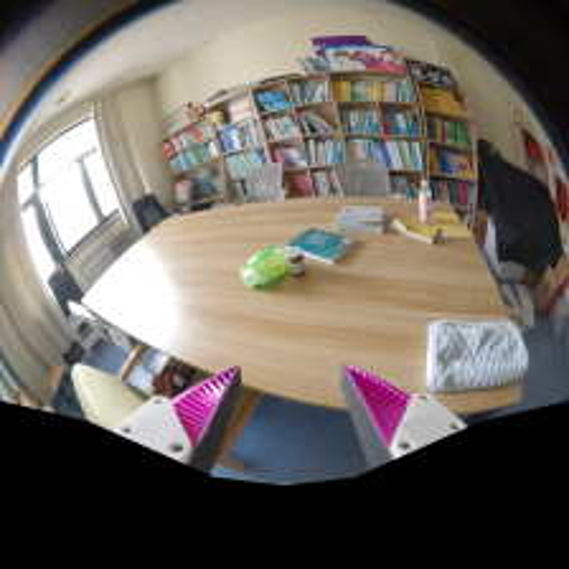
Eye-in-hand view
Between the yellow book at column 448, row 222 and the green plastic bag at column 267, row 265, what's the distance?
~87.8cm
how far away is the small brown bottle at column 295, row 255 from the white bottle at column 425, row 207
That's roughly 64.3cm.
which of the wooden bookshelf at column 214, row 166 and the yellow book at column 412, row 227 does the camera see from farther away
My answer is the wooden bookshelf.
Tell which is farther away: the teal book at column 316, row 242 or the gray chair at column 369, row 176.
The gray chair is deeper.
